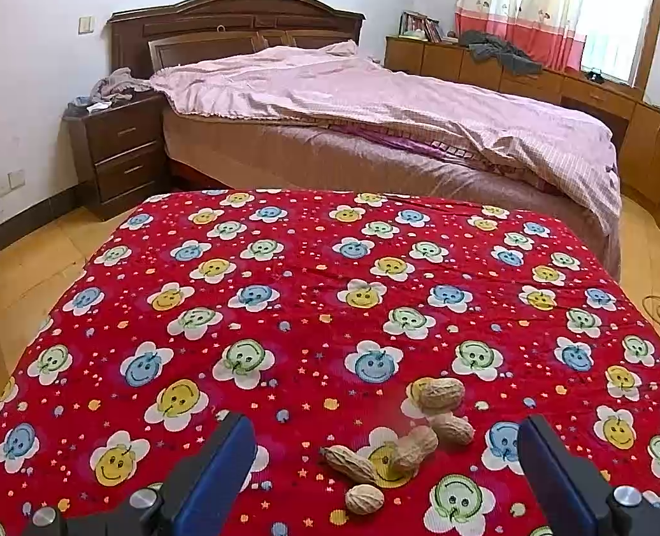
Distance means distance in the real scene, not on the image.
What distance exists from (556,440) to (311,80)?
200.0 cm

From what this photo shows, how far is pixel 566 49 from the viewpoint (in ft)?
8.338

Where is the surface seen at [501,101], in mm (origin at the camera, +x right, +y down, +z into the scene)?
(877, -923, 1824)

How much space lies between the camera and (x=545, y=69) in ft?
8.386

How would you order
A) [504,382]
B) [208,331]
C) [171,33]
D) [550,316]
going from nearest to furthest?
[504,382]
[208,331]
[550,316]
[171,33]

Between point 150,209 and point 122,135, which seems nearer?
point 150,209

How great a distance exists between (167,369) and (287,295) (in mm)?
114

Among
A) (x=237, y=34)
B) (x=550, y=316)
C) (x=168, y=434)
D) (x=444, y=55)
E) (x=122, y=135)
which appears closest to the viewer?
(x=168, y=434)

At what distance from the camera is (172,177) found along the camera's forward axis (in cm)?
184.6

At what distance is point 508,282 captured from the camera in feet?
1.111

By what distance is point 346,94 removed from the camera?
1.457 meters

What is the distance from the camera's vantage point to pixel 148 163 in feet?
5.628

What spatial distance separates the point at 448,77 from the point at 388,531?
3.629m

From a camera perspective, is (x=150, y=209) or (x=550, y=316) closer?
(x=550, y=316)

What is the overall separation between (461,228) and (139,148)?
5.580 feet

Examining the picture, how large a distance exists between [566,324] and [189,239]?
0.371 metres

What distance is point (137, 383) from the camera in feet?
0.765

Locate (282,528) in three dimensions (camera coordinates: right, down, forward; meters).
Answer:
(-0.028, 0.124, 0.158)

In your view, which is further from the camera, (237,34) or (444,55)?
(444,55)

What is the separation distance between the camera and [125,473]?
17.9 centimetres

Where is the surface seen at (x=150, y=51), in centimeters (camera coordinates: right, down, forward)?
(-98.2, -114.9, 168.3)

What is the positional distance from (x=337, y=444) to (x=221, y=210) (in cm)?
32.2

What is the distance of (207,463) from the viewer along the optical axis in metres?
0.084
